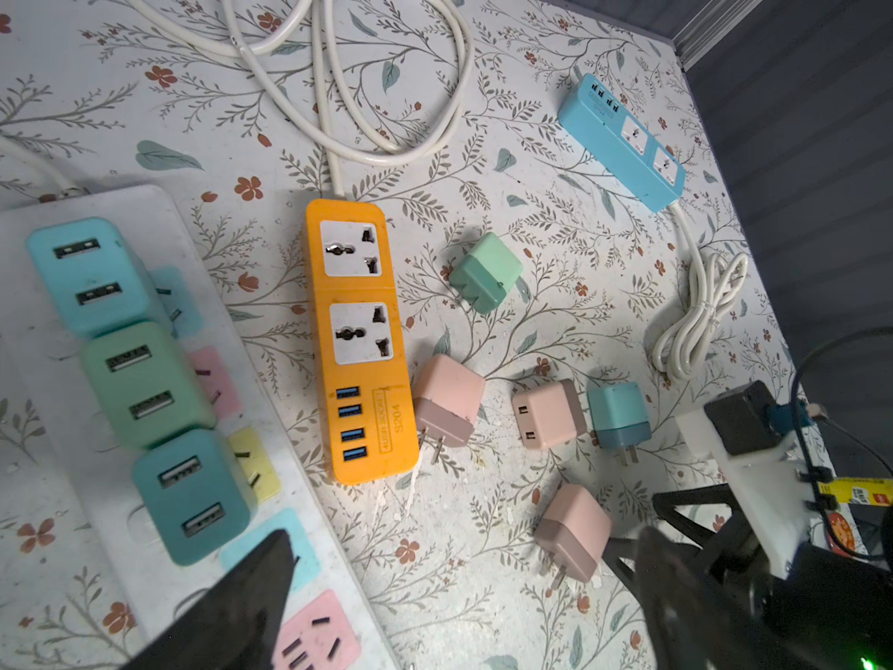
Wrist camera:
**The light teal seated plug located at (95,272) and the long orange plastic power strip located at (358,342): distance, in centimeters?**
11.4 cm

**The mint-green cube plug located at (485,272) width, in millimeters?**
51 mm

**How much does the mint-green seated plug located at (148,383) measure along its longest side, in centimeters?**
4.2 cm

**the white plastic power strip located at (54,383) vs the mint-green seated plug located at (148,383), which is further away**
The white plastic power strip

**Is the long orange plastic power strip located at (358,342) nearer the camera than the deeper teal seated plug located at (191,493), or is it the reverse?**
The deeper teal seated plug

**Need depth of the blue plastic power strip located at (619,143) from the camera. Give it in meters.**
0.398 m

